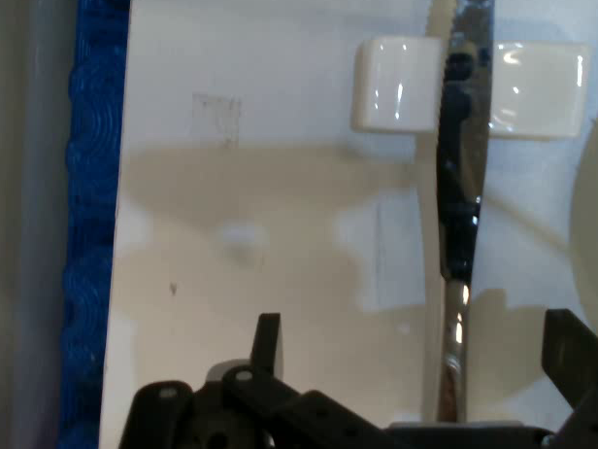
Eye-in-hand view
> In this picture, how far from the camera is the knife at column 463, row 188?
I'd say 8 in.
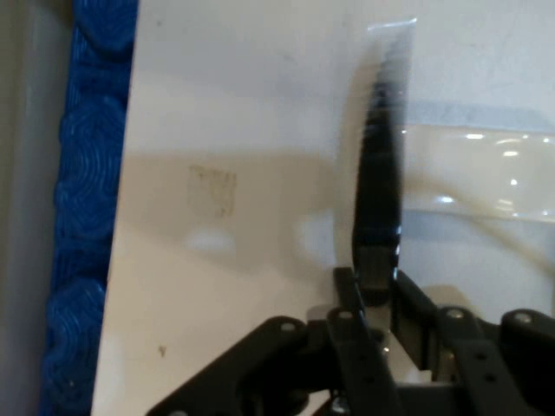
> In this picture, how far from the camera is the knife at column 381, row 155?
I'd say 6 in.
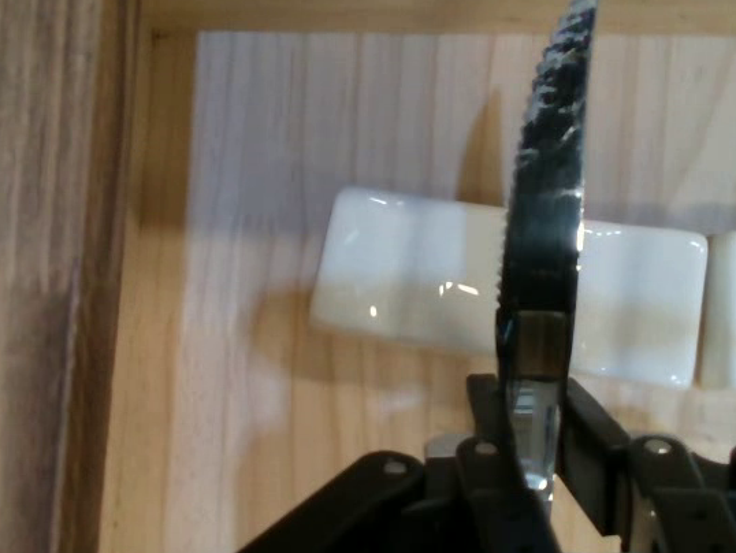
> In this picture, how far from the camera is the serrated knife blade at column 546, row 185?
I'd say 6 in.
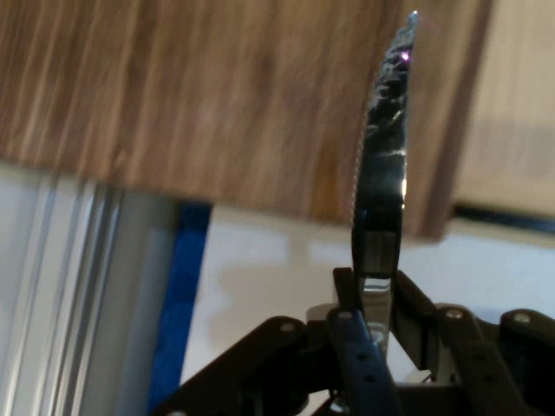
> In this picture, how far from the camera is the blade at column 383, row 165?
I'd say 6 in.
